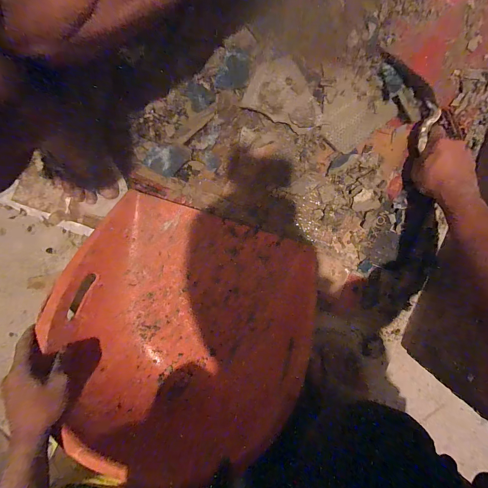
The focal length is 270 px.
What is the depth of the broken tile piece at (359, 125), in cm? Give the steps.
Endpoints: (335, 149), (390, 102)
Physical size ≈ 13.7 cm
Apparent size = √((390 - 335)² + (149 - 102)²) = 72 px
Distance from the camera = focal length · physical size / apparent size = 270 · 13.7 / 72 = 51.4 cm
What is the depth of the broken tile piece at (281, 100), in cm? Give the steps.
Endpoints: (245, 88), (320, 124)
Physical size ≈ 14.9 cm
Apparent size = √((320 - 245)² + (124 - 88)²) = 83 px
Distance from the camera = focal length · physical size / apparent size = 270 · 14.9 / 83 = 48.5 cm
